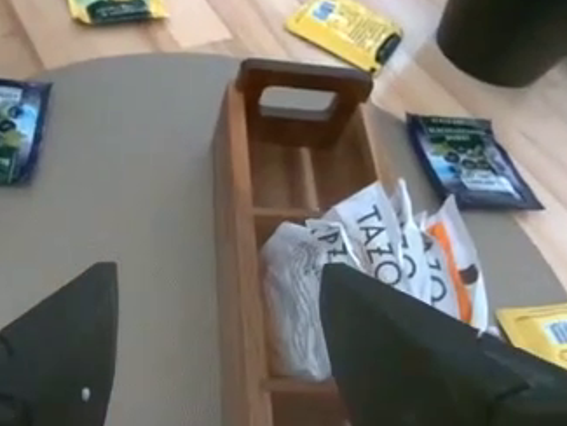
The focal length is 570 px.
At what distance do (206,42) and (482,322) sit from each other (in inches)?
10.19

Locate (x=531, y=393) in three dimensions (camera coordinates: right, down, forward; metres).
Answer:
(0.026, 0.019, 0.067)

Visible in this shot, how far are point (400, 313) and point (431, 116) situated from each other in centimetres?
32.6

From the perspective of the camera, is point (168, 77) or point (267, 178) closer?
point (267, 178)

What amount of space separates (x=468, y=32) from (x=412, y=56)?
3.9 centimetres

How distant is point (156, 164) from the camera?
31.5 centimetres

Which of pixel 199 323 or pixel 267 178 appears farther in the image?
pixel 267 178

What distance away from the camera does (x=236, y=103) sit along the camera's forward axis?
289mm

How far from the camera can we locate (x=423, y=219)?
236 millimetres

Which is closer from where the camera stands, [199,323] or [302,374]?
[302,374]

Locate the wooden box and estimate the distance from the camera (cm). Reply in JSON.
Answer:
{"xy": [292, 152], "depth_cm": 33.4}

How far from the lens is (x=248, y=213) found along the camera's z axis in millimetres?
252

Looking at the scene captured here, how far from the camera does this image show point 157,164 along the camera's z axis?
0.315m

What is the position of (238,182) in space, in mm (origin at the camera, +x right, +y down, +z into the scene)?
(-21, -14, 261)

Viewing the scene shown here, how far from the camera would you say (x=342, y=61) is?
412 millimetres

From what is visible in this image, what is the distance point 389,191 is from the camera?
0.930ft

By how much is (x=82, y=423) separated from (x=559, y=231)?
1.148ft

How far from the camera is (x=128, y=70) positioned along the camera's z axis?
0.350 m
